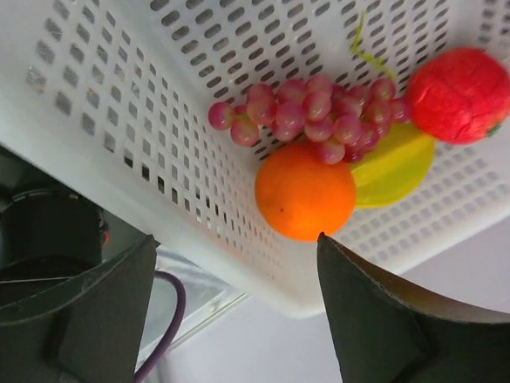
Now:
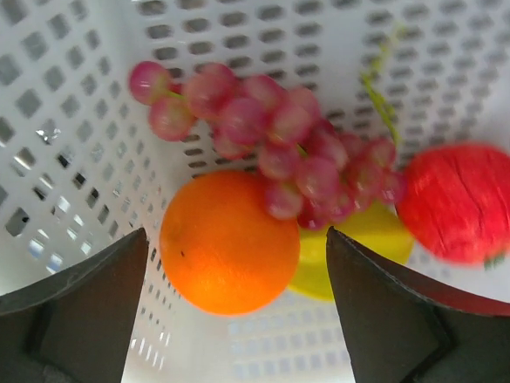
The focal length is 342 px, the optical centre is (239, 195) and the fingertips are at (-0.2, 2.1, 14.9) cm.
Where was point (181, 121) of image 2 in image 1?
[252, 131]
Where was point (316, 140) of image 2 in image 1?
[338, 104]
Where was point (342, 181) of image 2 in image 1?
[364, 122]
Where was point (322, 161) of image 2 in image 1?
[347, 117]
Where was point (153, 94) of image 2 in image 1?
[227, 122]
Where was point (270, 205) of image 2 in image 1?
[323, 158]
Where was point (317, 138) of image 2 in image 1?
[338, 103]
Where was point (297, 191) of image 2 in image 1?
[337, 142]
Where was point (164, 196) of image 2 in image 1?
[248, 180]
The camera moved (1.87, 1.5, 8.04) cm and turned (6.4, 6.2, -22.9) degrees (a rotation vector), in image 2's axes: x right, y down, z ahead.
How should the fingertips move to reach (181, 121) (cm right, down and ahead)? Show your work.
In image 1: (252, 131)
Lens distortion: small
With the camera's turn undone = (252, 131) rotated by (-6.4, -6.2, 22.9) degrees = (232, 172)
Shift in x = 232 − 181 = 51 px
Pixels from centre = 232 − 239 = -7 px
Depth = (focal length × move right − pixels from centre × move ahead) ÷ shift = (342 × 1.87 − (-7) × 8.04) ÷ 51 = (639.54 − (-56.28)) ÷ 51 = 695.82 ÷ 51 = 13.6 cm
Right of the camera = (x − centre x) × depth ÷ focal length = (181 − 239) × 13.6 ÷ 342 = -2.3 cm
Down from the camera = (y − centre y) × depth ÷ focal length = (121 − 195) × 13.6 ÷ 342 = -2.9 cm
Offset = (right, down, depth) − fingertips = (-2.3, -2.9, 13.6) − (-0.2, 2.1, 14.9) = (-2.1, -5.0, -1.3) cm
Would closing now pinch that exact spot? no
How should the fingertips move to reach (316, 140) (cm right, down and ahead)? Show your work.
In image 1: (338, 104)
Lens distortion: small
With the camera's turn undone = (338, 104) rotated by (-6.4, -6.2, 22.9) degrees = (317, 181)
Shift in y = 181 − 140 = 41 px
Pixels from centre = 181 − 195 = -14 px
Depth = (focal length × move down − pixels from centre × move ahead) ÷ shift = (342 × 1.5 − (-14) × 8.04) ÷ 41 = (513 − (-112.56)) ÷ 41 = 625.56 ÷ 41 = 15.3 cm
Right of the camera = (x − centre x) × depth ÷ focal length = (316 − 239) × 15.3 ÷ 342 = 3.4 cm
Down from the camera = (y − centre y) × depth ÷ focal length = (140 − 195) × 15.3 ÷ 342 = -2.5 cm
Offset = (right, down, depth) − fingertips = (3.4, -2.5, 15.3) − (-0.2, 2.1, 14.9) = (3.6, -4.6, 0.4) cm
Would closing now pinch that exact spot? no
